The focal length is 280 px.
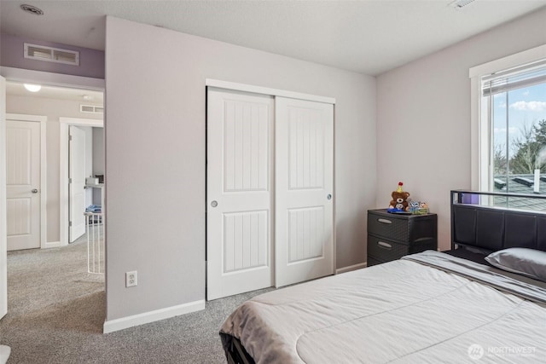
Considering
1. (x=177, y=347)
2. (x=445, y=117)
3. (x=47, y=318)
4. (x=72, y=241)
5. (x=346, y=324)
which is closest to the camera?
(x=346, y=324)

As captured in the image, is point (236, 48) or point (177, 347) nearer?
point (177, 347)

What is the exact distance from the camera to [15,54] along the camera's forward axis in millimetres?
2453

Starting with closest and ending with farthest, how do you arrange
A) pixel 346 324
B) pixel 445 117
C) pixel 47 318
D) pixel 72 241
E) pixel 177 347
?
pixel 346 324, pixel 177 347, pixel 47 318, pixel 445 117, pixel 72 241

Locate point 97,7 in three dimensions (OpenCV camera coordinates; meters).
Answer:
(-1.30, -1.30, 2.05)

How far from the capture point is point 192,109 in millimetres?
2484

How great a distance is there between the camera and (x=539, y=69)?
2168 millimetres

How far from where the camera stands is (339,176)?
3.32 m

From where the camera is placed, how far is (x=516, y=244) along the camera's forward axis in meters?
2.05

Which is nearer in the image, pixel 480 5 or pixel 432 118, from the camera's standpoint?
pixel 480 5

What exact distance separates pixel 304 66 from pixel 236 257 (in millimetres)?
2178

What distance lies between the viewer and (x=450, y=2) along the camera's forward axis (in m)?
2.02

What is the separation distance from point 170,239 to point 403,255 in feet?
7.21

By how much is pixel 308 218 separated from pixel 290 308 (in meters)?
1.90

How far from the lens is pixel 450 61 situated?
2711 millimetres

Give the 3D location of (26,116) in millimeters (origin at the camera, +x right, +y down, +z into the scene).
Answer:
(-3911, -1040, 4367)

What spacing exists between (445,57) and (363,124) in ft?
3.50

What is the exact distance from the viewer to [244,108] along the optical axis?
2762 mm

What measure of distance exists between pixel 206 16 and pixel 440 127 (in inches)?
96.6

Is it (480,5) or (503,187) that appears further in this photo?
(503,187)

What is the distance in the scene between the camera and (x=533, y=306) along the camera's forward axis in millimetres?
1282

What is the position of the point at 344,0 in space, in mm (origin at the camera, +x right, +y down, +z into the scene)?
(512, -1306, 1981)

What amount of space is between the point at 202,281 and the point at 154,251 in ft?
1.71
